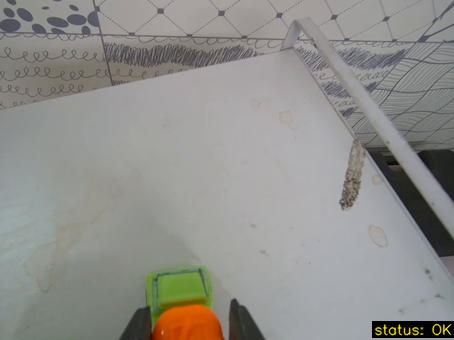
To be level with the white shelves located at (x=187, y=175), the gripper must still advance 74 millimeters.
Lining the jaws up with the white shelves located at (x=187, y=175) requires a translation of 2 millimeters to the left and 19 millimeters up.
